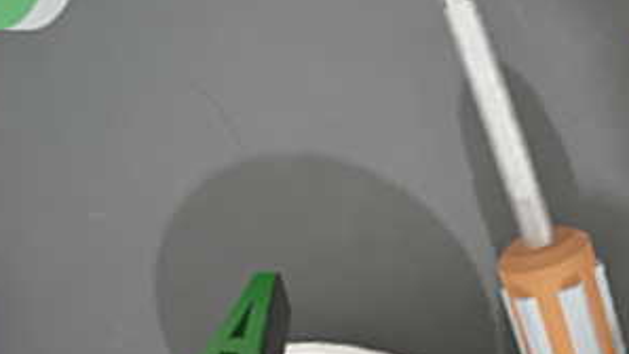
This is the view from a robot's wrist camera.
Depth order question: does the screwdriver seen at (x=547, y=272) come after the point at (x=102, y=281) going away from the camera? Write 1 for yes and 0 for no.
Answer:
0
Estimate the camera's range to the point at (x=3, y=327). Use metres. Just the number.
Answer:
0.248
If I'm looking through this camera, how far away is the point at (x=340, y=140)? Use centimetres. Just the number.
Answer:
16.5
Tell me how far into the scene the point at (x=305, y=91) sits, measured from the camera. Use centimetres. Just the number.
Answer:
16.5
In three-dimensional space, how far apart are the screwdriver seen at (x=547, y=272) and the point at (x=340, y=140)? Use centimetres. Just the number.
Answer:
7.0
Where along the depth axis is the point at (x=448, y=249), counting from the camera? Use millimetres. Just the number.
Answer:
160
